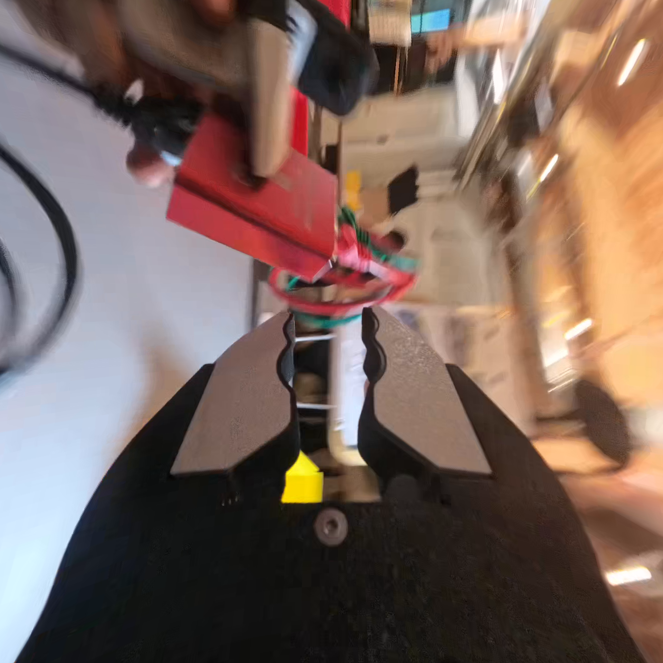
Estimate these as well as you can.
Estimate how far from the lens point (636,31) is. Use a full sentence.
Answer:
Looking through the camera, point (636,31) is about 267.7 cm away.
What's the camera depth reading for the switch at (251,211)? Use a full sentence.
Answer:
Seen from the camera, the switch at (251,211) lies at a depth of 10.3 cm.
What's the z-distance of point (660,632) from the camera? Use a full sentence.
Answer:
In camera coordinates, point (660,632) has a depth of 243.8 cm.
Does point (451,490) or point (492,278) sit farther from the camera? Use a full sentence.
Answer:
Seen from the camera, of point (451,490) and point (492,278) the further one is point (492,278).
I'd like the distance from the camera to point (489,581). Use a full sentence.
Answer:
Point (489,581) appears at a camera distance of 4.3 cm.
